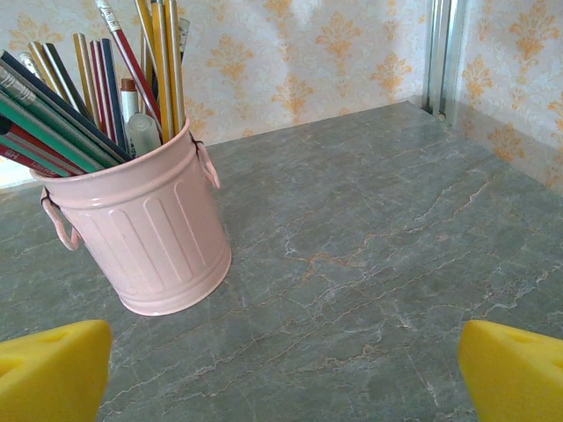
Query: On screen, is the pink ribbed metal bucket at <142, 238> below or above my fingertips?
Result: above
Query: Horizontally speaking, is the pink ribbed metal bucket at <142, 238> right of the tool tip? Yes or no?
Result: no
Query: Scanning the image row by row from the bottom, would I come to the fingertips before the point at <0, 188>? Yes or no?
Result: yes
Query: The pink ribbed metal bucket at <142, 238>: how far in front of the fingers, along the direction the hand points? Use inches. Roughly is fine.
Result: 4
